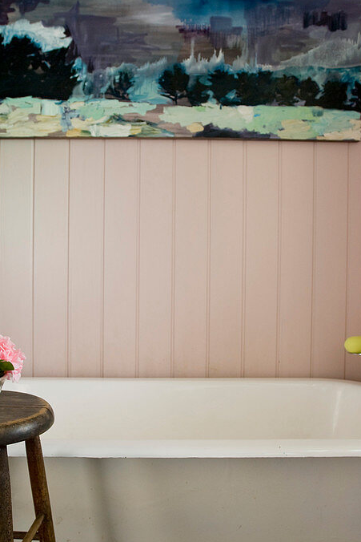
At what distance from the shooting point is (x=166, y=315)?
2046 mm

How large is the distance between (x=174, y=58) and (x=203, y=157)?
1.32ft

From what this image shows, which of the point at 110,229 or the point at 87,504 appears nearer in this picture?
the point at 87,504

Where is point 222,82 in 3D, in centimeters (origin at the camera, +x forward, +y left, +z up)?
(205, -17, 76)

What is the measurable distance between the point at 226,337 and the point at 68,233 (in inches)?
30.9

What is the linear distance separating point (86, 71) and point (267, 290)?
3.79 ft

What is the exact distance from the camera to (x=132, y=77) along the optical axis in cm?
201

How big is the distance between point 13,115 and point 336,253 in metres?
1.44

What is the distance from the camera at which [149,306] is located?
2.04 metres

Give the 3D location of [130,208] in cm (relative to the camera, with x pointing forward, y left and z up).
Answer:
(205, 21, 26)

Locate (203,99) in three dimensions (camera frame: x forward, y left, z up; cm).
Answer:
(204, -9, 69)

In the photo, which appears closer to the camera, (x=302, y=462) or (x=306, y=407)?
(x=302, y=462)

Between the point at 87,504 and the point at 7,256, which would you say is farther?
the point at 7,256

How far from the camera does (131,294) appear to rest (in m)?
2.04

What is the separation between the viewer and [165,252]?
6.73 ft

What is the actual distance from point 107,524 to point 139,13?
1861 mm

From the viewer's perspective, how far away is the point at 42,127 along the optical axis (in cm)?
198

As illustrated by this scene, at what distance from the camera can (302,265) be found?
2.10m

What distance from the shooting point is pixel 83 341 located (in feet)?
6.60

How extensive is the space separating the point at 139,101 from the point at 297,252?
0.89m

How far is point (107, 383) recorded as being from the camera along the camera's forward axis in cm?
187
